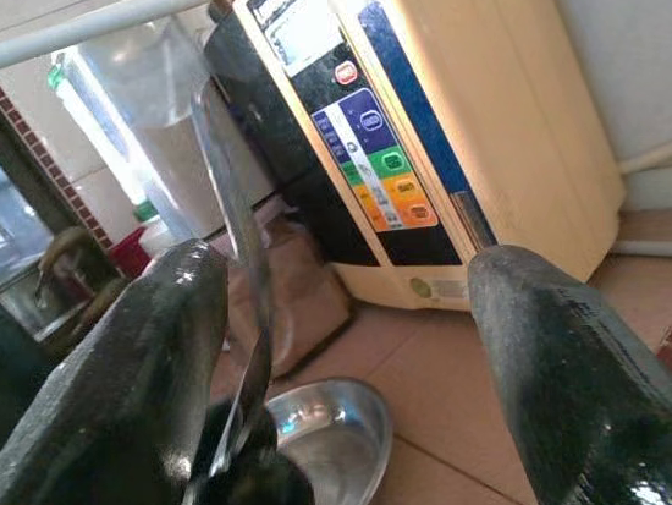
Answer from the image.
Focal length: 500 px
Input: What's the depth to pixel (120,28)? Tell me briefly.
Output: Measured from the camera, pixel (120,28) is 29.4 cm away.
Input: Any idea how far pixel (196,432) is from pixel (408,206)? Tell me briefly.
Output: The actual distance between pixel (196,432) and pixel (408,206) is close to 27.4 cm.
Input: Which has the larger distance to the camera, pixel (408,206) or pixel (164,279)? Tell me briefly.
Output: Between pixel (164,279) and pixel (408,206), the one that lies farther from the camera is pixel (408,206).
